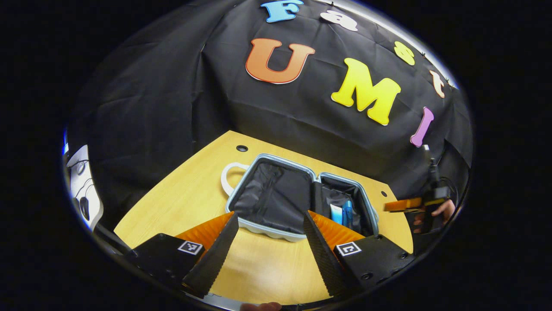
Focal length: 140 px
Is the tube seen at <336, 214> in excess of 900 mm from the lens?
No.
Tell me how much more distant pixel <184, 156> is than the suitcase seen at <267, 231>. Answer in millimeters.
That's about 427 mm.
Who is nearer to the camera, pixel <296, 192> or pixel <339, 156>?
Should be pixel <296, 192>.
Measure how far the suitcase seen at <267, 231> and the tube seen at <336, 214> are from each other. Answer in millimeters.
It comes to 258 mm.
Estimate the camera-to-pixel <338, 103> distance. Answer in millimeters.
That's 534 mm.
